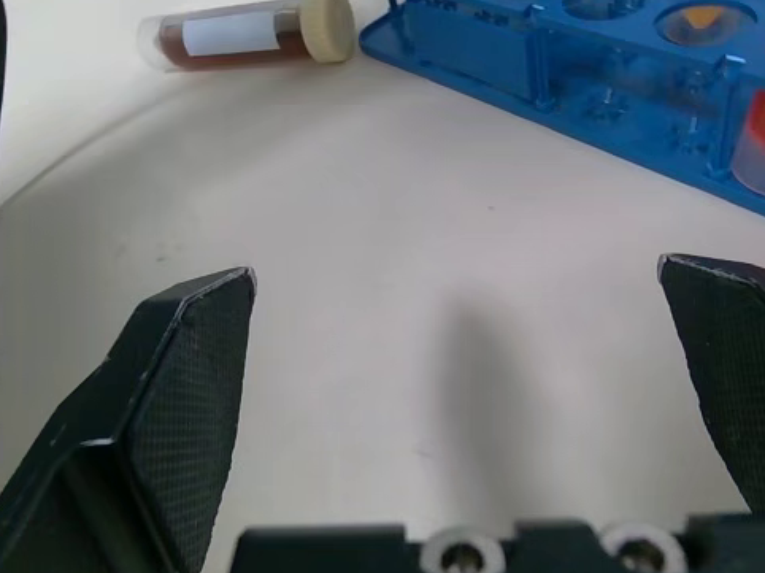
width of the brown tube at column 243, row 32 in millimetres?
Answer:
Something like 29 mm.
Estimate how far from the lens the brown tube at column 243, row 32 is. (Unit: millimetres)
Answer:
Estimated at 286 mm.
